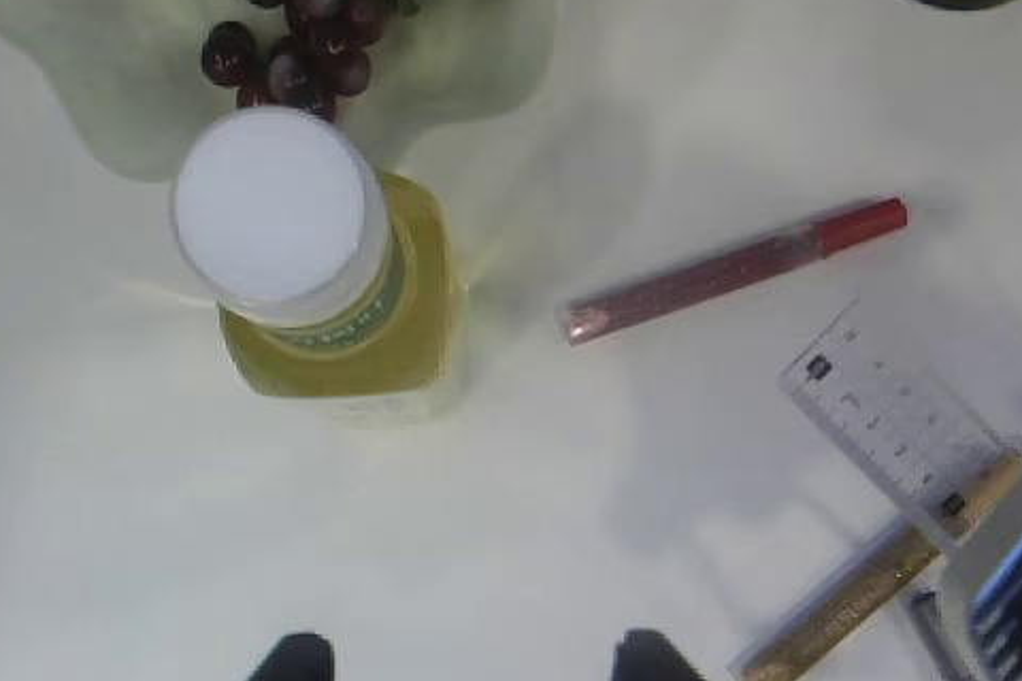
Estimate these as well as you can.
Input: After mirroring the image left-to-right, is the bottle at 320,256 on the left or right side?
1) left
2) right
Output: 2
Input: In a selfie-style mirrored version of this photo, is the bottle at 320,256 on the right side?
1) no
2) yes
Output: 2
